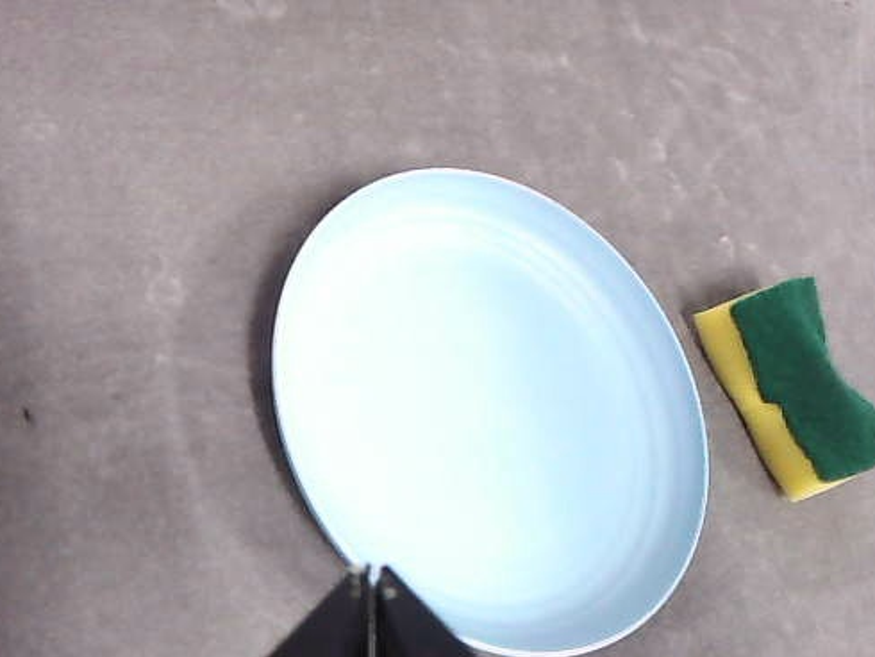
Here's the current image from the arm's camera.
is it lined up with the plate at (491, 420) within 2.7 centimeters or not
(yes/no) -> No
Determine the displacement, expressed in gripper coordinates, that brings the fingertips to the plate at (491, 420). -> Right 5.0 centimeters, down 4.4 centimeters and forward 20.6 centimeters
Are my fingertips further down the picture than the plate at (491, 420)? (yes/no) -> Yes
